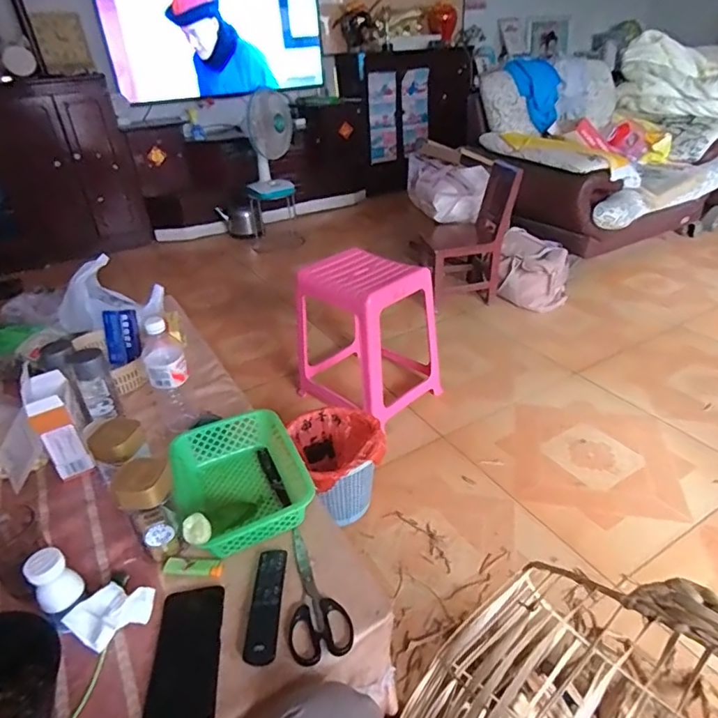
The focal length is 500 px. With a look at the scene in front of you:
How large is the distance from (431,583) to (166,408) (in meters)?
0.685

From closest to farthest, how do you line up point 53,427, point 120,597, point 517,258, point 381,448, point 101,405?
point 120,597 → point 53,427 → point 101,405 → point 381,448 → point 517,258

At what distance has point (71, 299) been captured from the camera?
3.730 ft

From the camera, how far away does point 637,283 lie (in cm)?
223.7

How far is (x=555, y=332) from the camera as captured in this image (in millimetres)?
1965

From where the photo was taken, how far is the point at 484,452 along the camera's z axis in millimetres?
1443

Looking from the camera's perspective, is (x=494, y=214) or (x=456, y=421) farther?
(x=494, y=214)

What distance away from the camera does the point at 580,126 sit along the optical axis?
222.1 cm

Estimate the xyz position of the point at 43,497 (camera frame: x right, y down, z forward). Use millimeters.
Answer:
(-513, 225, 814)

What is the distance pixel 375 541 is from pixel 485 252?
1361mm

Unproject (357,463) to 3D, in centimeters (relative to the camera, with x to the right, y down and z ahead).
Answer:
(-0.4, 23.4, 112.3)

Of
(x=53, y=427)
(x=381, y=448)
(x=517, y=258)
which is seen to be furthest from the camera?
(x=517, y=258)

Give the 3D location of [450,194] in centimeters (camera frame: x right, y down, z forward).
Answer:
(40.7, -73.2, 222.4)

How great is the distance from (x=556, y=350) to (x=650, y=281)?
0.786m

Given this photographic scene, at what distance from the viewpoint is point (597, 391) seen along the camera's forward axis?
1618mm

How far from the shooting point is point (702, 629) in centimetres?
40.5

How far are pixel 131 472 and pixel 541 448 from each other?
1.143 metres

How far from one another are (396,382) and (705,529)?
0.933 metres

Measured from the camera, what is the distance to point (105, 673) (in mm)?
573

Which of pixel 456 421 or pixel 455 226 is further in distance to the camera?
pixel 455 226

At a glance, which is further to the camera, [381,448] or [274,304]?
[274,304]

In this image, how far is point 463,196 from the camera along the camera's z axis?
7.237 feet

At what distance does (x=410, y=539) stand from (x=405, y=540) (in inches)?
0.47
